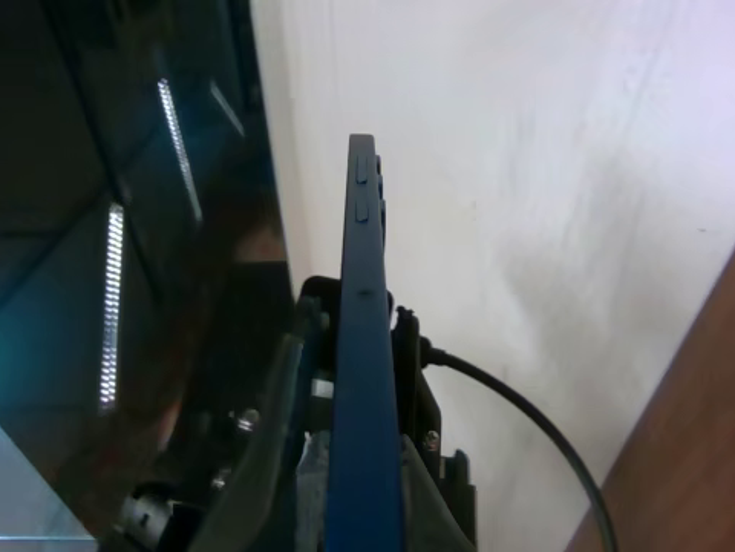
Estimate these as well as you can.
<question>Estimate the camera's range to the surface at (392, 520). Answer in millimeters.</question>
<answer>Depth: 67mm.</answer>
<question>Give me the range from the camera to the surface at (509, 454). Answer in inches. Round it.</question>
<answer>Roughly 25in from the viewpoint.</answer>
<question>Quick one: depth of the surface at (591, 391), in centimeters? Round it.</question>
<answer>It's about 55cm away.</answer>
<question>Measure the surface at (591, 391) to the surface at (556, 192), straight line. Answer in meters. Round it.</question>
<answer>Best guess: 0.27m.</answer>
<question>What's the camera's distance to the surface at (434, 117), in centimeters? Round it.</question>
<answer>Roughly 36cm.</answer>
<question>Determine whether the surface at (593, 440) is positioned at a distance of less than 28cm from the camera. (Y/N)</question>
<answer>N</answer>
